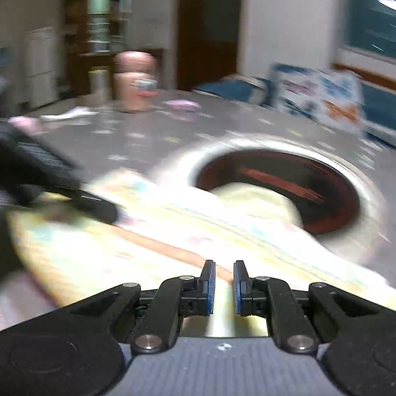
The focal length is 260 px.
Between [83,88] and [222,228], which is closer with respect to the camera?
[222,228]

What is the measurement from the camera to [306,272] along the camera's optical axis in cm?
17.1

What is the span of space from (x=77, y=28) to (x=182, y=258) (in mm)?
4860

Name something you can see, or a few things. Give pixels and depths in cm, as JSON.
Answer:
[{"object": "pink bottle", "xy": [135, 81], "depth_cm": 56.3}, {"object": "garment", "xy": [189, 234], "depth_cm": 21.7}]

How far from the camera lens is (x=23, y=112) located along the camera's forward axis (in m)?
3.595

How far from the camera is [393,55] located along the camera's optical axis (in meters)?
1.649

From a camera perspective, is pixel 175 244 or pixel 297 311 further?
pixel 175 244

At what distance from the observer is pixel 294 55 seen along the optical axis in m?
1.760

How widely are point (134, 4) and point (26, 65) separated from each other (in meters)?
2.163

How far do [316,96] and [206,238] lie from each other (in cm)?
159.3

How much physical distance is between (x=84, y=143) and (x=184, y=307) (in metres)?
0.445

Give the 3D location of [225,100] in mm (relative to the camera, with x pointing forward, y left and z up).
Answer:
(698, -73, 276)

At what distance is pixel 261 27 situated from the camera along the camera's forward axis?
1.798m

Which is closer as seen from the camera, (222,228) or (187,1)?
(222,228)

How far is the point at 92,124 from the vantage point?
0.549 meters

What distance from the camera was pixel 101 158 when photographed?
1.298 ft

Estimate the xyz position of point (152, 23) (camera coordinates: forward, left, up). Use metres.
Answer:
(2.466, 0.571, 2.007)

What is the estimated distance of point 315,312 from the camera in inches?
2.92
